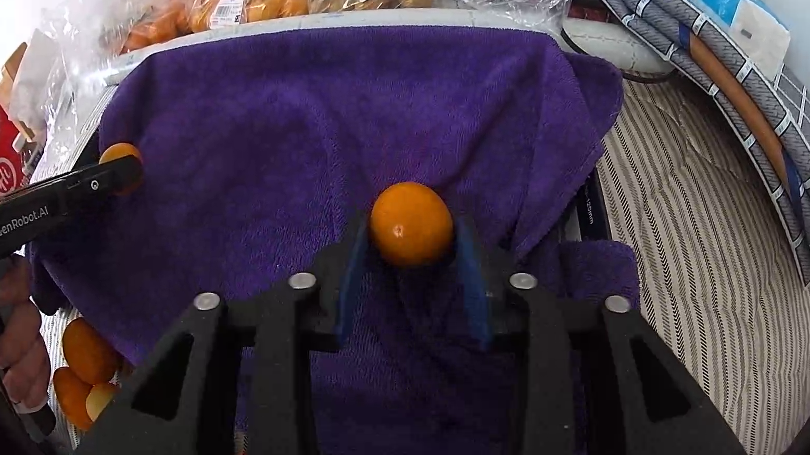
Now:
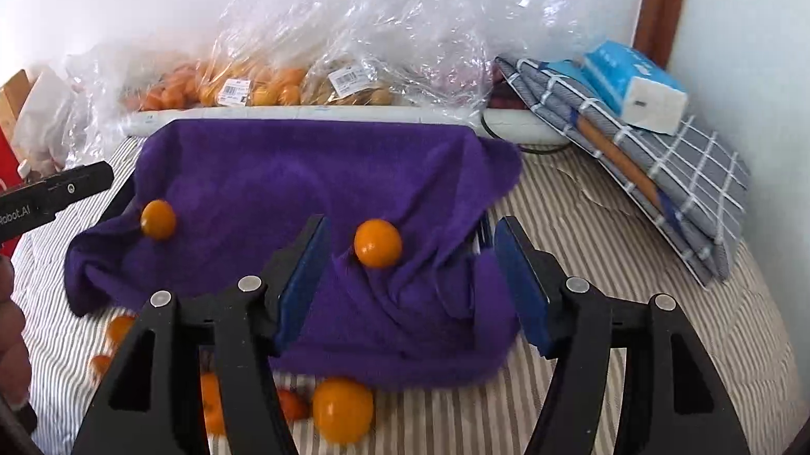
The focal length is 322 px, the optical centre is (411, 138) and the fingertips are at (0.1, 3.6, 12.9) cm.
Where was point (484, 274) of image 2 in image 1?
[595, 275]
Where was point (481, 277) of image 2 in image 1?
[590, 279]
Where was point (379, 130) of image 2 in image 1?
[414, 38]
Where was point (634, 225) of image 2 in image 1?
[747, 196]
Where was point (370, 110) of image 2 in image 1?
[401, 13]
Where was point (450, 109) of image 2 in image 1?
[516, 11]
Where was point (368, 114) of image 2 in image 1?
[397, 17]
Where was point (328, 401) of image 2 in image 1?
out of view
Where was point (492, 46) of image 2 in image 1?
out of view
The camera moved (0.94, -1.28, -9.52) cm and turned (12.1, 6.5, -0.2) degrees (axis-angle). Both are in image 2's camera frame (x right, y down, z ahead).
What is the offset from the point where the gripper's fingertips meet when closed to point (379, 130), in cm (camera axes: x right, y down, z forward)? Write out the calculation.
Match in image 1: (414, 38)
Lens distortion: too large to triangulate
Estimated depth: about 28.7 cm
Right of the camera = (x - centre x) * depth / focal length = (379 - 411) * 28.7 / 322 = -2.9 cm
Down from the camera = (y - centre y) * depth / focal length = (130 - 138) * 28.7 / 322 = -0.7 cm
From the fingertips = (right, down, depth) - fingertips = (-2.9, -0.7, 28.7) - (0.1, 3.6, 12.9) = (-3.0, -4.3, 15.8) cm
Would closing now pinch that exact spot? no
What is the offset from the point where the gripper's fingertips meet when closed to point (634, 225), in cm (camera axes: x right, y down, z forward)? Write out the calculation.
Match in image 1: (747, 196)
Lens distortion: too large to triangulate
Estimated depth: about 23.2 cm
Right of the camera: about 20.1 cm
Down from the camera: about 7.9 cm
From the fingertips = (right, down, depth) - fingertips = (20.1, 7.9, 23.2) - (0.1, 3.6, 12.9) = (20.0, 4.3, 10.3) cm
Would closing now pinch that exact spot? no
